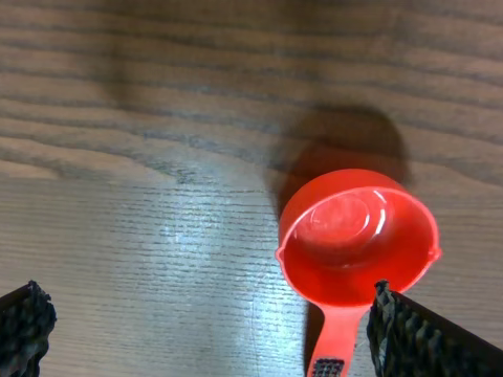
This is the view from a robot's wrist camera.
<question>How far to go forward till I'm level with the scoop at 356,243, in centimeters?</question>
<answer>7.0 cm</answer>
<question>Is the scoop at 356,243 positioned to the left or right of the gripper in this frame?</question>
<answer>Right</answer>
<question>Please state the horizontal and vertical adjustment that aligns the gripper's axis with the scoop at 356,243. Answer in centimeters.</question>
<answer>7.3 cm right and 2.7 cm down</answer>
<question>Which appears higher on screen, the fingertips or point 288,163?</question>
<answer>Point 288,163</answer>
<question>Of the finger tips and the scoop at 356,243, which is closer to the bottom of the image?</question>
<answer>The finger tips</answer>
